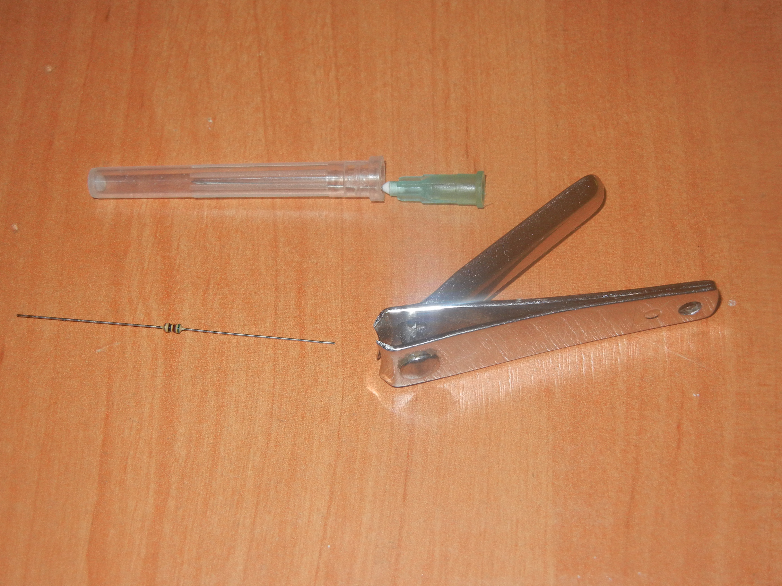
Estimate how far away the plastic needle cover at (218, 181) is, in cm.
26.4
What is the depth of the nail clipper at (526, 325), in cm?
24.8
